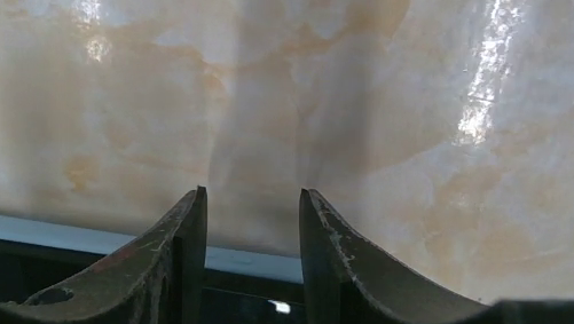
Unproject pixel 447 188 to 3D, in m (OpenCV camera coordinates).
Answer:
(0.047, 0.008, 0.150)

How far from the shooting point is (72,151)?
163 millimetres

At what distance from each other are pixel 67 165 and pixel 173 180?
0.04m

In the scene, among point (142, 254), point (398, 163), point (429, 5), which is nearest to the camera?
point (142, 254)

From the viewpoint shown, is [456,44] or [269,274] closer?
[456,44]

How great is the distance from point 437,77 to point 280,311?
89 millimetres

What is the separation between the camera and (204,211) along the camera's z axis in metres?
0.13

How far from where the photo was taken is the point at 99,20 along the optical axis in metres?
0.14

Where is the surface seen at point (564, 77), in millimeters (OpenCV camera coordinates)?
(72, -22, 131)

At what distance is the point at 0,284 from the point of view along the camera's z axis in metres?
0.18

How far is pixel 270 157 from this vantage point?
153 mm

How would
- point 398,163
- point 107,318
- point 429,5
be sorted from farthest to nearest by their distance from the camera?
point 398,163
point 429,5
point 107,318

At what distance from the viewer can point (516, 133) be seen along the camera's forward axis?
5.49 inches

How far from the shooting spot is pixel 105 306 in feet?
0.21

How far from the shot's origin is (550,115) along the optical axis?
0.445ft

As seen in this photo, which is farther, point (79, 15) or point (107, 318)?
point (79, 15)

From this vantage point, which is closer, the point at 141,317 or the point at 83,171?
the point at 141,317

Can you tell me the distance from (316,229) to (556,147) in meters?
0.08

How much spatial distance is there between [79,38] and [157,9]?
0.03 m

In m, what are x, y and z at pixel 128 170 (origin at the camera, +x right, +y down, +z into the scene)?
(-0.053, 0.003, 0.163)

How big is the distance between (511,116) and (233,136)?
0.08 m

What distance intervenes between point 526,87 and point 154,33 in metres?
0.10

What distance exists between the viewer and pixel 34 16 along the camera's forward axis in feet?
0.47
